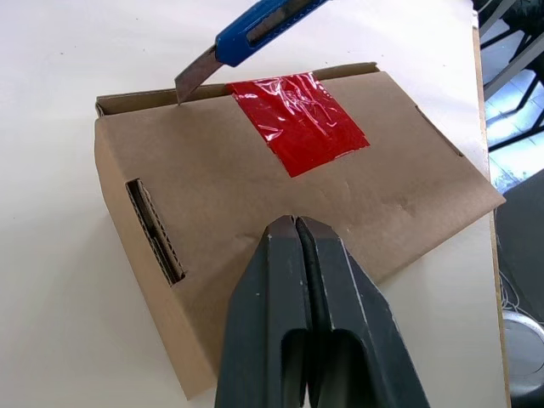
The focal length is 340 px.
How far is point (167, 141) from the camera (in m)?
0.109
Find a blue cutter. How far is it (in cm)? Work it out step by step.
Position in the image: (269, 17)
Edge pixels: (232, 23), (253, 52)
Apparent size = √((253 - 232)² + (52 - 23)²) = 36 px
Real size ≈ 1.1 cm
Depth = focal length · real size / apparent size = 340 · 1.1 / 36 = 10.4 cm
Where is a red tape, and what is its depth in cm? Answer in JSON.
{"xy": [301, 122], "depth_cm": 13.4}
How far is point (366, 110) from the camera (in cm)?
15.1
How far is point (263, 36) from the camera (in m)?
0.107
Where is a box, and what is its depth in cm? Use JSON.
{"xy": [193, 183], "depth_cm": 10.4}
